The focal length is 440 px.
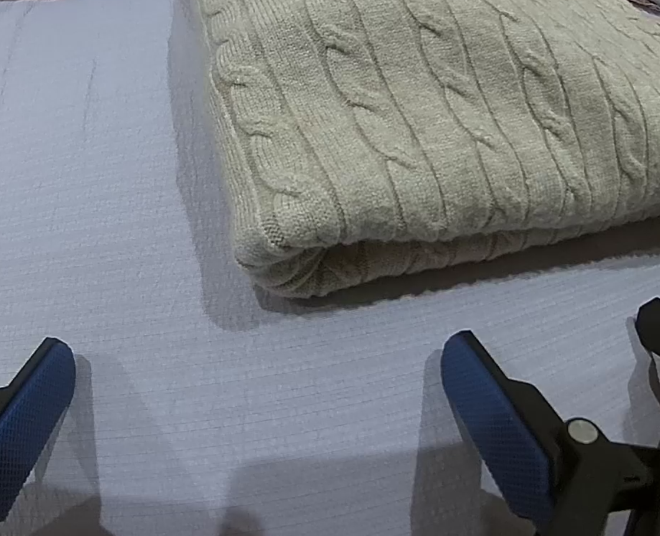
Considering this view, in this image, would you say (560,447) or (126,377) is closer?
(560,447)

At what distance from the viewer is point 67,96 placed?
0.17 m

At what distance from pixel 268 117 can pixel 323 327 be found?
0.205 feet

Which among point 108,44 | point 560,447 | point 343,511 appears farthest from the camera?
point 108,44

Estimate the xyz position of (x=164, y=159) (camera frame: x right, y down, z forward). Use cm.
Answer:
(-6.2, -4.0, 15.4)

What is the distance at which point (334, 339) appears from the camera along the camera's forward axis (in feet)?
0.43

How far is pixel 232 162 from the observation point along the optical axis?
11.3 centimetres

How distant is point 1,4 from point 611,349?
40.4 cm

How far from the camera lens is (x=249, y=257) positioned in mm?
110

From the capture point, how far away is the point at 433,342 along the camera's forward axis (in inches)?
5.23

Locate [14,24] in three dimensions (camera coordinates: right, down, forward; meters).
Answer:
(-0.196, -0.154, 0.197)

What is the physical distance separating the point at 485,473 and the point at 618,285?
9.2 centimetres

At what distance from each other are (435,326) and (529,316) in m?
0.04

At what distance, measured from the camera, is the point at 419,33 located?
12.1 centimetres

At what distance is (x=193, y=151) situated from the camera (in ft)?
0.52

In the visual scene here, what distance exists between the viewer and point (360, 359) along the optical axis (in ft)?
0.42

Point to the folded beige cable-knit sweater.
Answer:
(468, 106)
